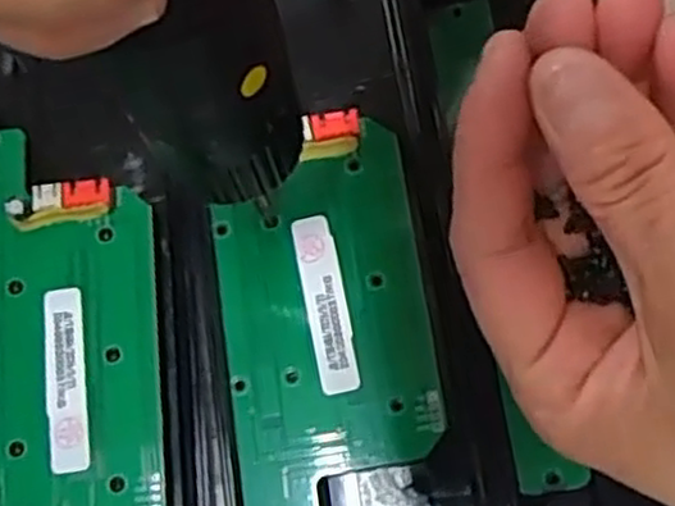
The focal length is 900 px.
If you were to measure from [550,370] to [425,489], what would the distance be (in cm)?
7.5

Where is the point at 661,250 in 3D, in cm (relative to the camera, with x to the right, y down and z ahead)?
(5.4, 0.0, 14.9)

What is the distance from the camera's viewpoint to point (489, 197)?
167 mm

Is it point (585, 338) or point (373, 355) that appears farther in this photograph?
point (373, 355)

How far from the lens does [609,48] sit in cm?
15.9

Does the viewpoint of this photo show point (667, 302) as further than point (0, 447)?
No

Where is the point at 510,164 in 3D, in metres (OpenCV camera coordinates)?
(0.032, -0.016, 0.166)

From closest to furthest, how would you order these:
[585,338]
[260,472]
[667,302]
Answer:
1. [667,302]
2. [585,338]
3. [260,472]

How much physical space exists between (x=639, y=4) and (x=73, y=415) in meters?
0.170

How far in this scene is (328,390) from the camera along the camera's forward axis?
23.3 cm

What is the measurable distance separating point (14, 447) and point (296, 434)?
0.243 feet

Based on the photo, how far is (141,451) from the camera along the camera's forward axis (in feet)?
0.769

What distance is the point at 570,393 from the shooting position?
0.559 ft

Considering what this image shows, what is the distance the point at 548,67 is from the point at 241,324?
0.119m

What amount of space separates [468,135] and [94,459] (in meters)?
0.135

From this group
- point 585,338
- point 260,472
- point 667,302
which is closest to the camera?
point 667,302

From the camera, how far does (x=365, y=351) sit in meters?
0.238

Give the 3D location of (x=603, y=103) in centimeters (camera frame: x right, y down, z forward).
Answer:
(4.6, -2.6, 15.4)

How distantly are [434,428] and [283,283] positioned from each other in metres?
0.056

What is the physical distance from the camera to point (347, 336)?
0.239 m

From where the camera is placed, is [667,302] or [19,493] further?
[19,493]

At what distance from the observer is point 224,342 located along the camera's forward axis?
24.2 centimetres

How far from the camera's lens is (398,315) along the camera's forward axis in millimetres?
240
